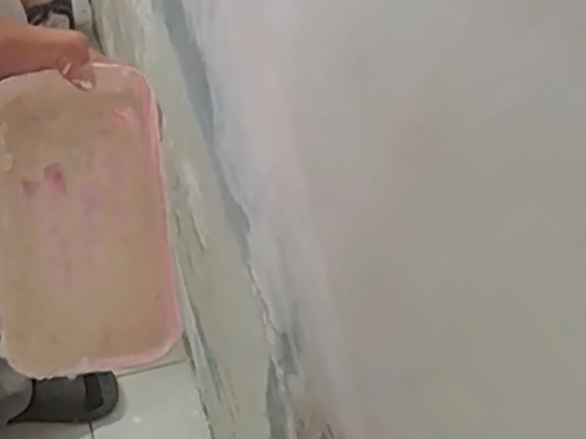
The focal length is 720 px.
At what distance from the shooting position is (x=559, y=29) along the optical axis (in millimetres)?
209

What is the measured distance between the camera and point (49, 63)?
0.428 m

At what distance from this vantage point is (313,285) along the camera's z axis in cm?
47.9

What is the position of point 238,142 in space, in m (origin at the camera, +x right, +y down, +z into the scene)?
(-0.048, -0.062, 0.588)

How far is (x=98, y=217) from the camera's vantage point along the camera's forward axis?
50.0cm

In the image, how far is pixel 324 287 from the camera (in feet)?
1.495

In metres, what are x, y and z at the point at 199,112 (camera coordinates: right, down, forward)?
(-0.096, -0.105, 0.715)

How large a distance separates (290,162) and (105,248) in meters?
0.146

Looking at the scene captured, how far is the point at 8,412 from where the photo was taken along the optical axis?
107.8 centimetres

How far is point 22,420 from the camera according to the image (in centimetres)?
116.8

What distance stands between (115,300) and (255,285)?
177 mm

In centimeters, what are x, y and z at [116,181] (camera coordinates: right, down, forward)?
(-12.7, -2.7, 50.4)

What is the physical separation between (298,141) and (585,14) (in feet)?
0.808

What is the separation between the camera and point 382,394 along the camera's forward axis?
1.343ft

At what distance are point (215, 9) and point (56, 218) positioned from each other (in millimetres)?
206

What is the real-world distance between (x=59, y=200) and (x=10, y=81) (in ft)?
0.331

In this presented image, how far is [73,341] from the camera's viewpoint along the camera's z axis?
0.474 m
